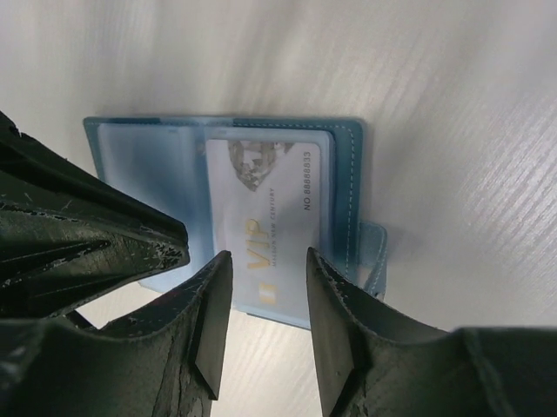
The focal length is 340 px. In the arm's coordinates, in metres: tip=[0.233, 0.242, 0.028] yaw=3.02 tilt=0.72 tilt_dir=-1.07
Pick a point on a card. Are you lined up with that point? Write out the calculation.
Card: at (264, 182)
Where the gripper would land if it went straight down: (279, 249)
Offset right in the image ≈ -0.008 m
Offset up in the image ≈ 0.031 m
Image right, in the arm's axes = (cos(yaw), sin(yaw)) = (cos(3.02), sin(3.02)) = (-0.993, 0.121)
Image up, in the arm's axes = (-sin(yaw), cos(yaw)) = (-0.121, -0.993)
Move = offset right * image right + offset up * image up = -0.008 * (-0.993, 0.121) + 0.031 * (-0.121, -0.993) = (0.004, -0.032) m
Target = tip + move = (0.233, 0.242) + (0.004, -0.032) = (0.237, 0.210) m
Length of the move = sqrt(0.004^2 + (-0.032)^2) = 0.032 m
Lined up (within 0.02 m)? 0.032 >= 0.02, so no
